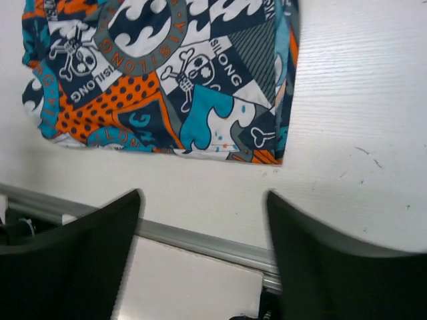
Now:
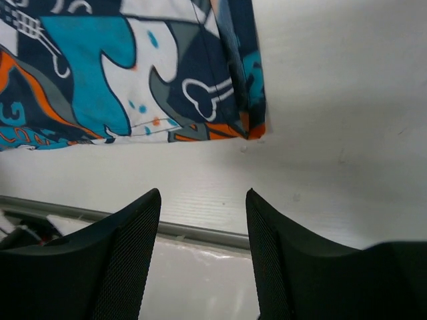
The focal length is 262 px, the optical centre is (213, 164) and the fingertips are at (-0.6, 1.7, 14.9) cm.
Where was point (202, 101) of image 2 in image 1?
[258, 137]
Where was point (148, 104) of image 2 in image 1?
[224, 136]
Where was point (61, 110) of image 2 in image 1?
[175, 125]
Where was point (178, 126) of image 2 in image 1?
[237, 149]
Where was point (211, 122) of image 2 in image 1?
[258, 148]
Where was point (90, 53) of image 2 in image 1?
[207, 105]
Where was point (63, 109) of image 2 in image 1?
[176, 125]
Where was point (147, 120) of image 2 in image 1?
[220, 143]
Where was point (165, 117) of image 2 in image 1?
[231, 144]
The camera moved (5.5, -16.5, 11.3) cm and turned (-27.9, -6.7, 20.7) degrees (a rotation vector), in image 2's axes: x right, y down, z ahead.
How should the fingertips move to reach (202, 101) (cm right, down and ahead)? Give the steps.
In image 1: (258, 137)
Lens distortion: small
Without the rotation = (258, 137) rotated by (27.9, 6.7, -20.7) degrees = (261, -37)
Disparity in y = -37 − 101 = -138 px
Pixels from centre = -37 − 164 = -201 px
Depth = (focal length × move down − pixels from centre × move ahead) / disparity = (262 × (-16.5) − (-201) × 11.3) / (-138) = (-4323 − (-2271.3)) / (-138) = -2051.7 / (-138) = 14.9 cm
Right of the camera = (x − centre x) × depth / focal length = (202 − 213) × 14.9 / 262 = -0.6 cm
Down from the camera = (y − centre y) × depth / focal length = (101 − 164) × 14.9 / 262 = -3.6 cm
From the fingertips = (right, down, depth) − fingertips = (-0.6, -3.6, 14.9) − (-0.6, 1.7, 14.9) = (0.0, -5.3, 0.0) cm
Would the fingertips close on that exact spot? no
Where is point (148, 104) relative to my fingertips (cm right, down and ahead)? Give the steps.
In image 1: (224, 136)
Lens distortion: small
Without the rotation = (224, 136) rotated by (27.9, 6.7, -20.7) degrees = (221, -20)
Disparity in y = -20 − 104 = -124 px
Pixels from centre = -20 − 164 = -184 px
Depth = (focal length × move down − pixels from centre × move ahead) / disparity = (262 × (-16.5) − (-184) × 11.3) / (-124) = (-4323 − (-2079.2)) / (-124) = -2243.8 / (-124) = 18.1 cm
Right of the camera = (x − centre x) × depth / focal length = (148 − 213) × 18.1 / 262 = -4.5 cm
Down from the camera = (y − centre y) × depth / focal length = (104 − 164) × 18.1 / 262 = -4.1 cm
From the fingertips = (right, down, depth) − fingertips = (-4.5, -4.1, 18.1) − (-0.6, 1.7, 14.9) = (-3.9, -5.8, 3.2) cm
Would the fingertips close on that exact spot? no
